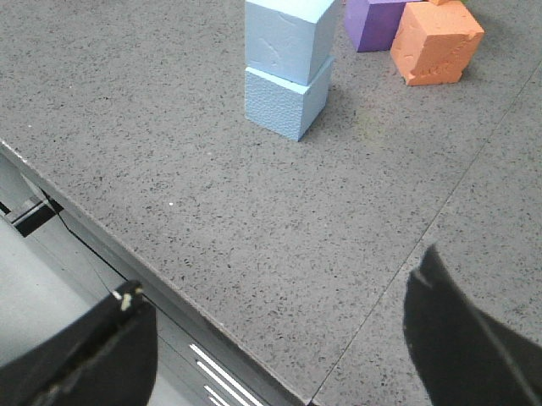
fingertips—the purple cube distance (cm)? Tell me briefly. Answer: 41.5 cm in a straight line.
